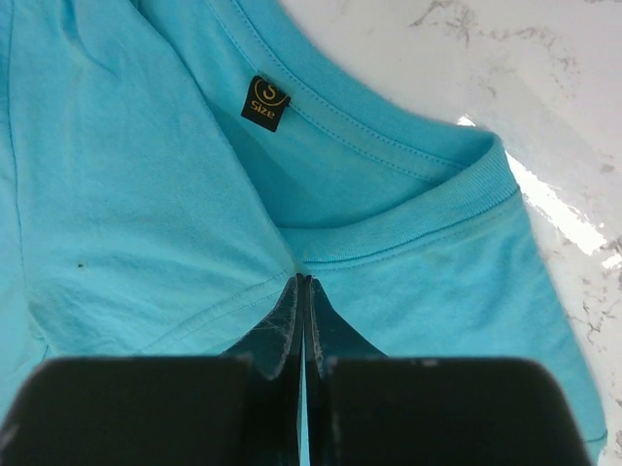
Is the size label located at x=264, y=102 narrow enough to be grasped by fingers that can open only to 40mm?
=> Yes.
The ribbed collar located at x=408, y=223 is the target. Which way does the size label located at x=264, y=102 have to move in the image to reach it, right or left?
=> Right.
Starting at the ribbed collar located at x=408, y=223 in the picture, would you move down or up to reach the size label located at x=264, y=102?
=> Up.
